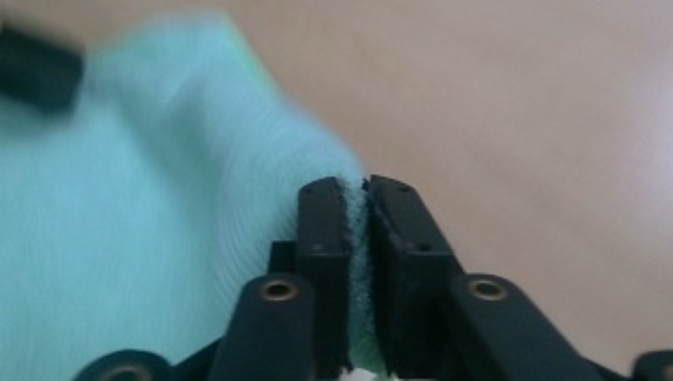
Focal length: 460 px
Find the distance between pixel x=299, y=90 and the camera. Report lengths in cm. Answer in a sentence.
Looking through the camera, pixel x=299, y=90 is about 24.9 cm away.
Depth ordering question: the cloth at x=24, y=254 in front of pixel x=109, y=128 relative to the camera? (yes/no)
yes
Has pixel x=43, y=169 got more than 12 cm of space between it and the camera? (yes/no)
yes
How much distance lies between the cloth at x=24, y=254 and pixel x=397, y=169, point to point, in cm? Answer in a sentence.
distance from the cloth at x=24, y=254 to pixel x=397, y=169 is roughly 16.6 cm
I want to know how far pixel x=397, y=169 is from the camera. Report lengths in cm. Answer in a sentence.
The estimated depth of pixel x=397, y=169 from the camera is 21.9 cm.
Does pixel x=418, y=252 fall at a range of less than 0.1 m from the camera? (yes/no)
yes
